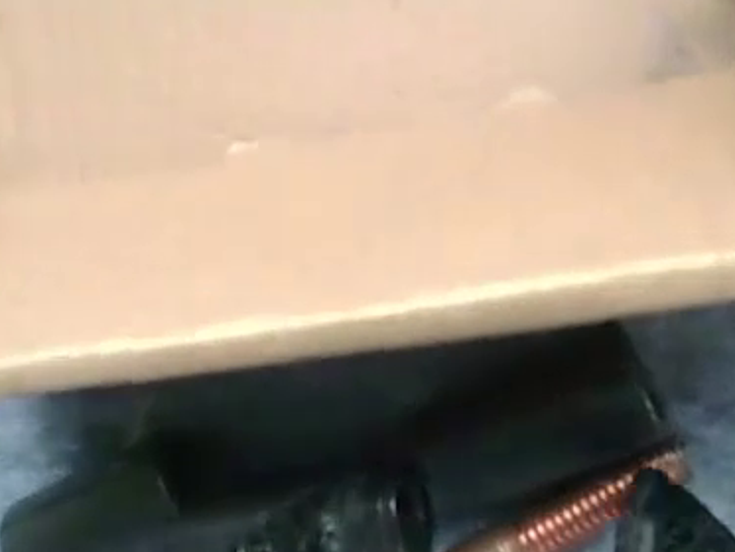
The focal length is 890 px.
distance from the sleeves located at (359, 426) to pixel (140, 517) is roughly 37 mm
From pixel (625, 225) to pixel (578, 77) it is 48 mm.
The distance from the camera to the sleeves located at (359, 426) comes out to 145 mm.
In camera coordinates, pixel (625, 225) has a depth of 88 mm.
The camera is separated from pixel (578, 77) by 129 mm.
